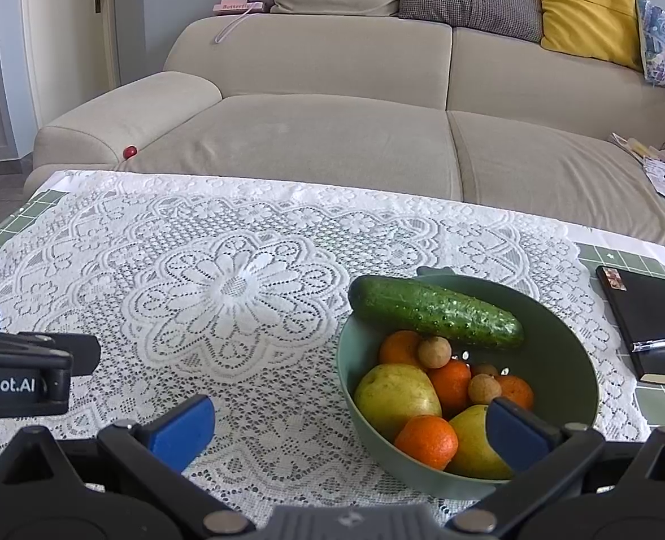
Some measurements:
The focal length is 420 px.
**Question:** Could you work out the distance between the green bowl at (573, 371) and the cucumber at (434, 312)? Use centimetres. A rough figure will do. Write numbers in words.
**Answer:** thirteen centimetres

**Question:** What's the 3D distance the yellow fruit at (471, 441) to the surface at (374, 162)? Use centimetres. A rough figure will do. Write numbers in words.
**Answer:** sixty-three centimetres

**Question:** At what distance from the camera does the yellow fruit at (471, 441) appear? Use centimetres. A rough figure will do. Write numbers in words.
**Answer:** twenty-five centimetres

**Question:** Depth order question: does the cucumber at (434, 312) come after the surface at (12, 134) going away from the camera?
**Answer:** no

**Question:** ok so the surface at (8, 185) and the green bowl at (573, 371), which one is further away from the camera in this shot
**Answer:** the surface at (8, 185)

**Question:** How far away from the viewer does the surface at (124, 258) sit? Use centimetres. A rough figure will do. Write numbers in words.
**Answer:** fifty-one centimetres

